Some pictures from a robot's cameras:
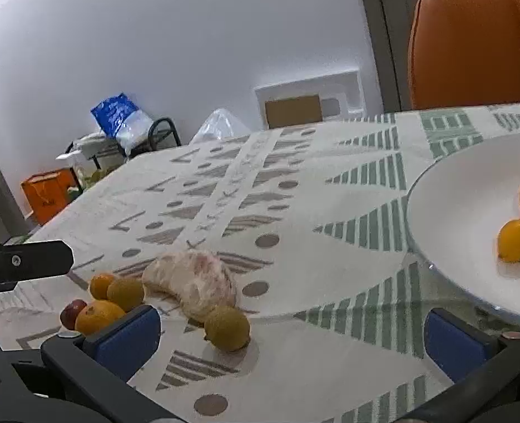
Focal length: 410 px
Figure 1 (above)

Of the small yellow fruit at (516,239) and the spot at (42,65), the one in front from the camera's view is the small yellow fruit at (516,239).
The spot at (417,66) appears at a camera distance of 60.8 cm.
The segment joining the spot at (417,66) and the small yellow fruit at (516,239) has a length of 48.4 cm.
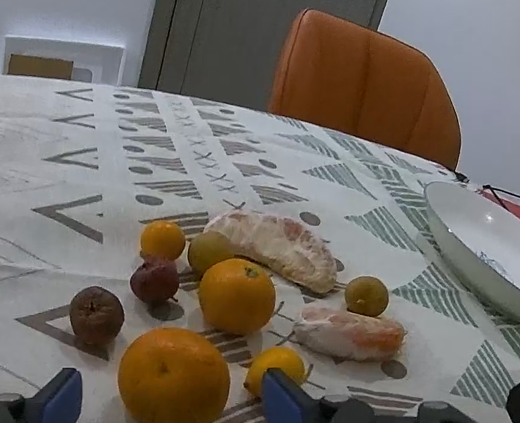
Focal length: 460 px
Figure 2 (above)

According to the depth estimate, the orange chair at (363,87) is 90.6 cm from the camera.
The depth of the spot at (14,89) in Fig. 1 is 224.5 cm.
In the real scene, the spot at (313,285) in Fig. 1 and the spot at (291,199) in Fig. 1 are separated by 12.0 cm, point to point.
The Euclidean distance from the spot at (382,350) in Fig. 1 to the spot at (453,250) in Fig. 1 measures 7.7 cm.
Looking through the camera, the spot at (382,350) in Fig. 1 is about 20.0 cm away.
